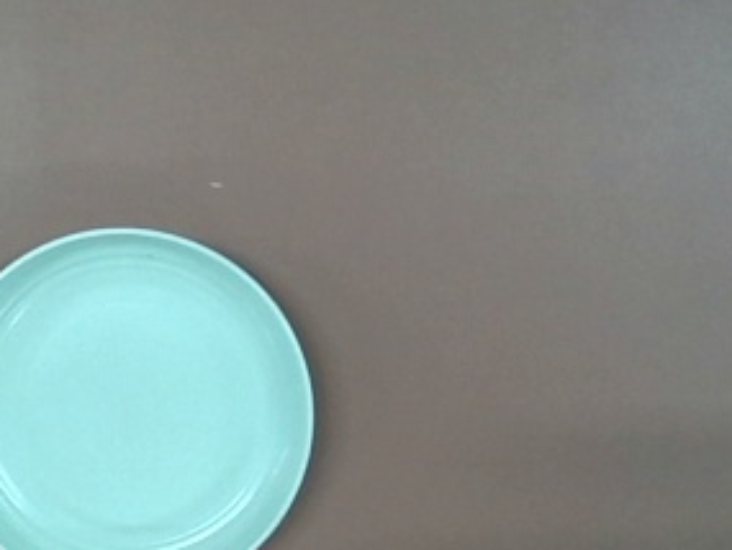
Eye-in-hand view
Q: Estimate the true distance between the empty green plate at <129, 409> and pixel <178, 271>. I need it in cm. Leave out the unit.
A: 8.1
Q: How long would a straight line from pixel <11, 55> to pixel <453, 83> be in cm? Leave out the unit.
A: 23.3
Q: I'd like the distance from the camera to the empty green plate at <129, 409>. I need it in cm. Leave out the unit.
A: 52.6
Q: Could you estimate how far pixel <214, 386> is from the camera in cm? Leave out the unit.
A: 52.9
